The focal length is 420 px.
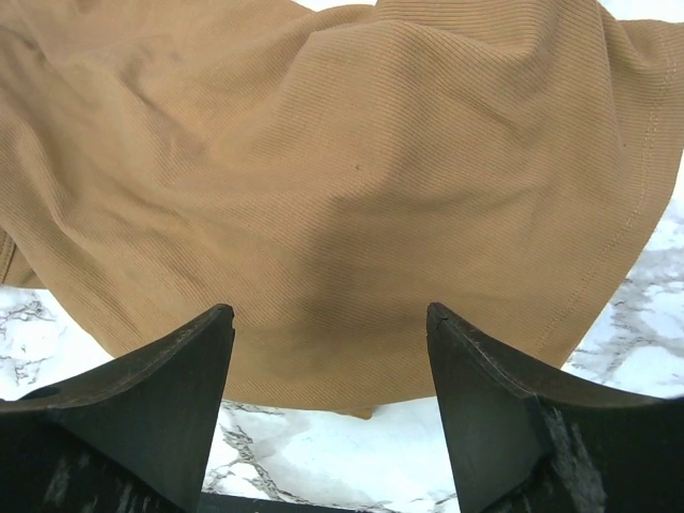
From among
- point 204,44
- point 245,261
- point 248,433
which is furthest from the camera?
point 248,433

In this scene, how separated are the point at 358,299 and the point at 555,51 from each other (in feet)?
0.467

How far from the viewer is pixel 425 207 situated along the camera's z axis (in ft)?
0.643

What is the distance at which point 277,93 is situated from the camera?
0.199m

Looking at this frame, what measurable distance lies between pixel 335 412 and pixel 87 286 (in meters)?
0.153

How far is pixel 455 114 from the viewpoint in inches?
7.47

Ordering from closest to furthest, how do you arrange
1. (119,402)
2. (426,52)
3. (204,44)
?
1. (119,402)
2. (426,52)
3. (204,44)

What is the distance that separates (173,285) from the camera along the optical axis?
207 mm

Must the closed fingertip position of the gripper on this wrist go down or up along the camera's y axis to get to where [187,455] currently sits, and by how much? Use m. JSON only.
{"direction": "down", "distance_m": 0.030}

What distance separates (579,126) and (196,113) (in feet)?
0.610

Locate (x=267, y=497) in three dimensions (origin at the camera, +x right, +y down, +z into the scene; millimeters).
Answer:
(-46, 143, 248)

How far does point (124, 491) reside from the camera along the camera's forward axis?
76 millimetres

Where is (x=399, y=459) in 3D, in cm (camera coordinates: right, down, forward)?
(3.0, 11.0, 22.9)

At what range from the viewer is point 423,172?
7.50 inches

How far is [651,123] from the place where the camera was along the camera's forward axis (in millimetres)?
189

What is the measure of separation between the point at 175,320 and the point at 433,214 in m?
0.142

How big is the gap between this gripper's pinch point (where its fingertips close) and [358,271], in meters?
0.058

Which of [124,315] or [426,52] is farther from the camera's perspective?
[124,315]

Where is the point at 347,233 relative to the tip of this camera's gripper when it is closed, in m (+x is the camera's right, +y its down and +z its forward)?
(0.007, -0.032, 0.049)

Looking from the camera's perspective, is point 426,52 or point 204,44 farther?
point 204,44

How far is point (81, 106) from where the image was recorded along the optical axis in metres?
0.236

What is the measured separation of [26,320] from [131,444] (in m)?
0.257

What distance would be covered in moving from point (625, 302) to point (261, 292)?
17.4 centimetres

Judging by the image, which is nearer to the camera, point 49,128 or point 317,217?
point 317,217

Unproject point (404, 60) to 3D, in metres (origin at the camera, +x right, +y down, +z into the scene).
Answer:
(0.025, -0.082, 0.172)

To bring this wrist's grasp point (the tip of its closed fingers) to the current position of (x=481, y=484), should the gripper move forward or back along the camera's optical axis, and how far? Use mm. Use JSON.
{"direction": "back", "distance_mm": 58}

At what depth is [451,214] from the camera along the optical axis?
0.648 ft
